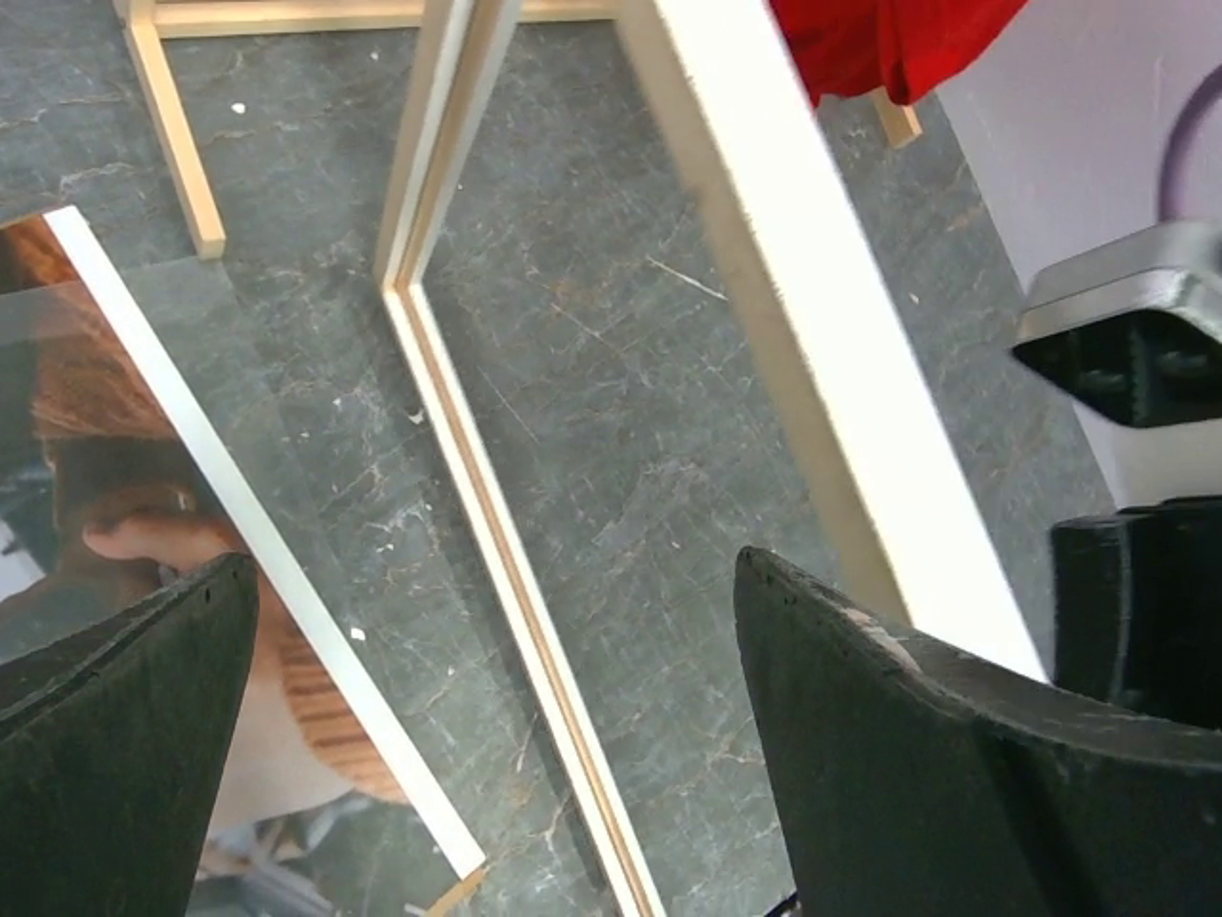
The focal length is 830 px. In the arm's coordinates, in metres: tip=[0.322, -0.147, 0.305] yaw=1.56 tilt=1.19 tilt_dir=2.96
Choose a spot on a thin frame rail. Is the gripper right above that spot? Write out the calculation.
Thin frame rail: pixel (501, 535)
Where the gripper would land: (266, 648)
Gap right in the picture ≈ 0.120 m
Gap up in the picture ≈ 0.062 m
Picture right, in the arm's axes = (cos(yaw), sin(yaw)) = (cos(1.56), sin(1.56)) = (0.011, 1.000)
Picture up, in the arm's axes = (-sin(yaw), cos(yaw)) = (-1.000, 0.011)
Move = gap right × picture right + gap up × picture up = 0.120 × (0.011, 1.000) + 0.062 × (-1.000, 0.011) = (-0.061, 0.121) m
New position = tip + move = (0.322, -0.147) + (-0.061, 0.121) = (0.261, -0.026) m
Length of the move = √((-0.061)² + 0.121²) = 0.136 m
Lined up (within 0.02 m)? 0.136 ≥ 0.02, so no
